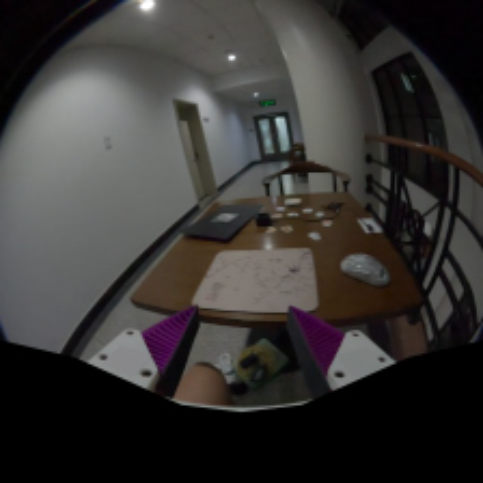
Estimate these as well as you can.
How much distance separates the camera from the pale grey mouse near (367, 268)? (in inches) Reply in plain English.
In camera coordinates, the pale grey mouse near (367, 268) has a depth of 13.2 in.

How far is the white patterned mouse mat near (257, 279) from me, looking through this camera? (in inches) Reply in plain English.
The white patterned mouse mat near (257, 279) has a depth from the camera of 16.8 in.

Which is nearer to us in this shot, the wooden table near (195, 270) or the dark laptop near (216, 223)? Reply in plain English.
Between the dark laptop near (216, 223) and the wooden table near (195, 270), the nearer to the camera turns out to be the wooden table.

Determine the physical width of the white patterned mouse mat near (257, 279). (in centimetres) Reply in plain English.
The real-world width of the white patterned mouse mat near (257, 279) is close to 26.8 cm.

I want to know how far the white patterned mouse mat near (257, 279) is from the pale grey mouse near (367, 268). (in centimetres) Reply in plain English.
In the real scene, the white patterned mouse mat near (257, 279) and the pale grey mouse near (367, 268) are separated by 25.2 cm, point to point.

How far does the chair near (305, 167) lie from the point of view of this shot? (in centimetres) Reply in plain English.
The chair near (305, 167) appears at a camera distance of 146.0 cm.

